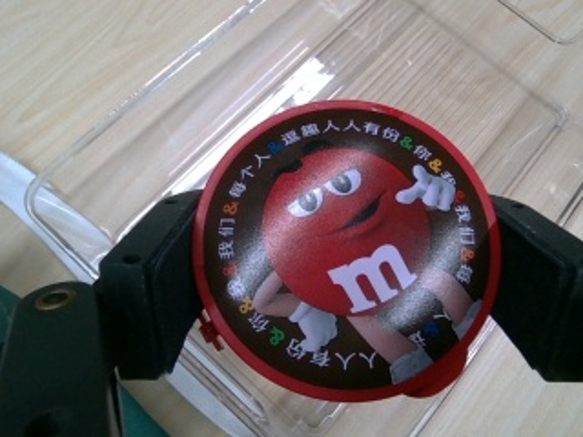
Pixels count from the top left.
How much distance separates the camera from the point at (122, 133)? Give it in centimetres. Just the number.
23.6
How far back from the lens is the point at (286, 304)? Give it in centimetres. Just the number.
7.6
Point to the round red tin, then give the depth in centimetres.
(347, 248), 7.7 cm
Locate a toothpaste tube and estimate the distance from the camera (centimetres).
can't see any toothpaste tube
